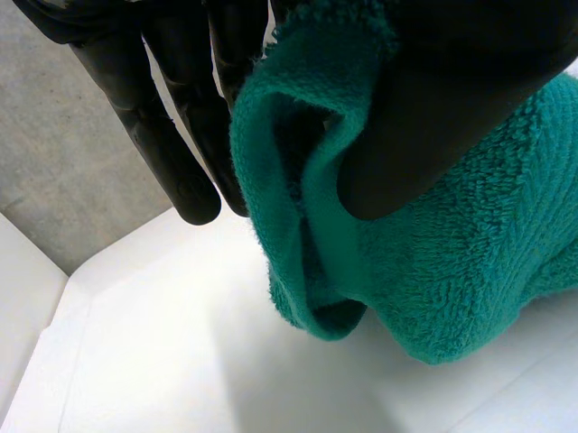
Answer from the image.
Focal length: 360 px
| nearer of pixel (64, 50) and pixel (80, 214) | pixel (64, 50) |
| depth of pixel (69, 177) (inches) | 22.8 |
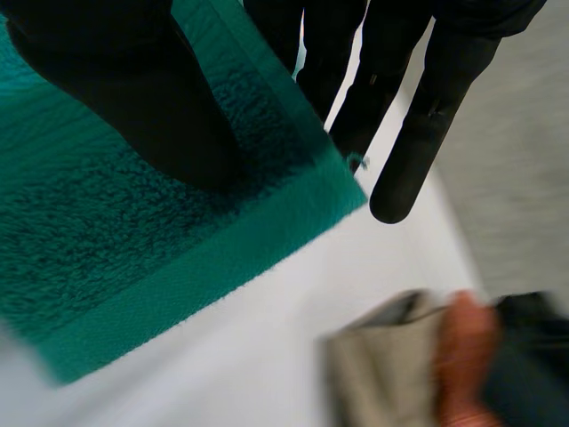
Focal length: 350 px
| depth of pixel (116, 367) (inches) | 6.7 |
